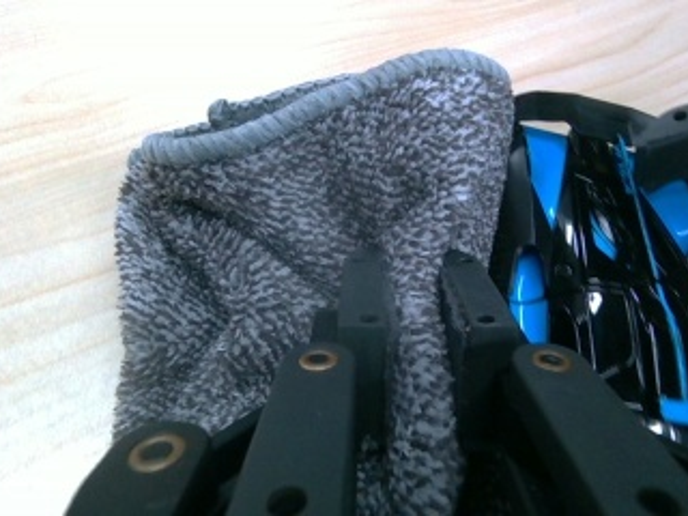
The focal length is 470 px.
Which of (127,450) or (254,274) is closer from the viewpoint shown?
(127,450)

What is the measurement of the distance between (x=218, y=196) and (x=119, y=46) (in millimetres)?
95

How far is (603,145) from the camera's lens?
128 mm

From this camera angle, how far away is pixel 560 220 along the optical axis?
11.7 centimetres

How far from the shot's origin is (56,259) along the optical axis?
122mm

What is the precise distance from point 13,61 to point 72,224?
63 millimetres

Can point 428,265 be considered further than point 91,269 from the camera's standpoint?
No

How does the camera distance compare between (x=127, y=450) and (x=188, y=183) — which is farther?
(x=188, y=183)

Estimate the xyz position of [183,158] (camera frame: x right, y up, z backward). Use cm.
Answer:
(-3.2, 2.0, -9.6)

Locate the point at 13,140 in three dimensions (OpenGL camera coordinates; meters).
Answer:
(-0.093, 0.033, -0.135)

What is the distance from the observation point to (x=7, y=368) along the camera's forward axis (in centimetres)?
10.9

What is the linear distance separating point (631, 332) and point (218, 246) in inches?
3.70

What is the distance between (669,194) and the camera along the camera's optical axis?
0.128 meters

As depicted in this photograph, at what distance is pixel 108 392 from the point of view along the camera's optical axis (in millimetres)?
103

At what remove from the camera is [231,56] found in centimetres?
16.3

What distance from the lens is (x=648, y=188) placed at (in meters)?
0.125

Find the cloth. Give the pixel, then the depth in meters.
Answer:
(306,280), 0.102 meters

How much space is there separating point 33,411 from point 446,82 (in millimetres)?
114
